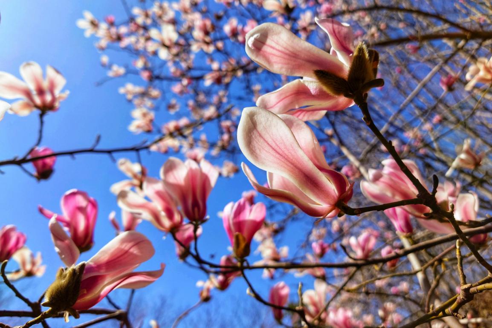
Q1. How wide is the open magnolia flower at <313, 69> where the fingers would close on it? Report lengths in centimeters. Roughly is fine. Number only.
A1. 8

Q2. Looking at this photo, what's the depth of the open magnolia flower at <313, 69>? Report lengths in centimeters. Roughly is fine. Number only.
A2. 22

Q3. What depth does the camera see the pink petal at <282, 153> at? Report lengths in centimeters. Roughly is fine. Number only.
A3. 21

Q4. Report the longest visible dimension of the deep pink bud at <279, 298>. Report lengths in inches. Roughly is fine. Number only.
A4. 2

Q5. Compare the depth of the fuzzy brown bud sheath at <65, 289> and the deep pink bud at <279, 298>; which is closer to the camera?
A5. fuzzy brown bud sheath

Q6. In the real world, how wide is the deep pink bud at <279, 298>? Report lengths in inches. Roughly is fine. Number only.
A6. 1

